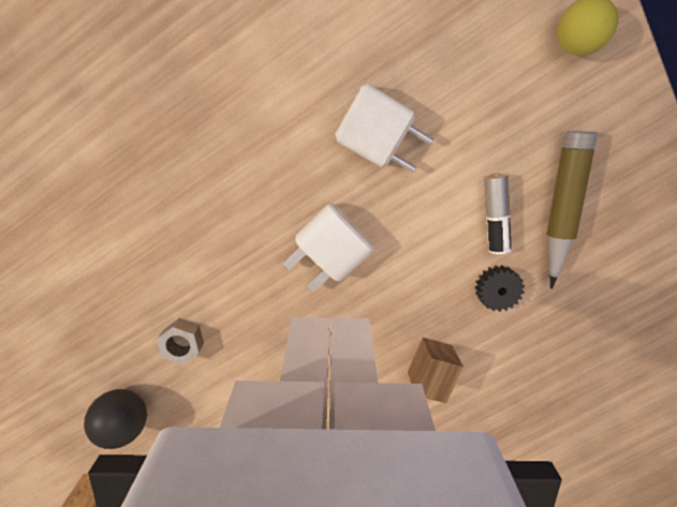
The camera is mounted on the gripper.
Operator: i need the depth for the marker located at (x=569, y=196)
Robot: 26.0 centimetres
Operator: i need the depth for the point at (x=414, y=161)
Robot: 26.7 centimetres
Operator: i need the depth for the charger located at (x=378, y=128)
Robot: 24.0 centimetres
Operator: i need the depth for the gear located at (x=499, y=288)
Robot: 29.6 centimetres
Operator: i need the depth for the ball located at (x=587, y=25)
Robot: 22.0 centimetres
